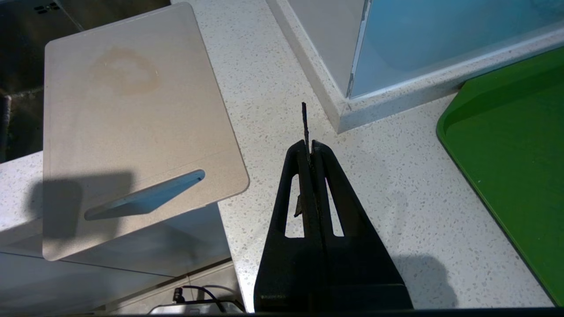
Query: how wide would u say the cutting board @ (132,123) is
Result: 24.7 cm
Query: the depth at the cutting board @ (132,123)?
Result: 39.5 cm
